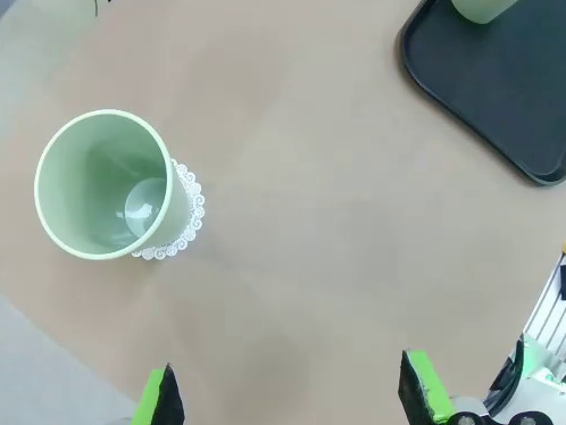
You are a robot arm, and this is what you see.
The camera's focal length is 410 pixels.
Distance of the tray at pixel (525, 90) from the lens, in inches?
16.8 inches.

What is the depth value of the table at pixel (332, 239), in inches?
14.7 inches.

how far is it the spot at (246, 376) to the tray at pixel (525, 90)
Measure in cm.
45.0 centimetres.

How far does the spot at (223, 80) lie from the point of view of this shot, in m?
0.381 metres.

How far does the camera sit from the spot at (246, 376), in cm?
34.9 centimetres.

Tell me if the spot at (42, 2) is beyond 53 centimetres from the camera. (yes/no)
Yes.

